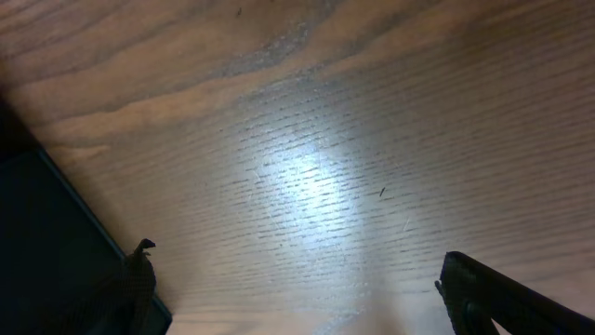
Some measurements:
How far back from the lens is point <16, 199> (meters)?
0.183 meters
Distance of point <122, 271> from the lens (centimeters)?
8.0 centimeters
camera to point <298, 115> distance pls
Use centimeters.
16.3 centimeters
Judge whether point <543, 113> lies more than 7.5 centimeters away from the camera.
Yep
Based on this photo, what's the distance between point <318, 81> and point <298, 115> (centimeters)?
2.1 centimeters
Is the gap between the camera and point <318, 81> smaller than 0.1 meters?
Nope
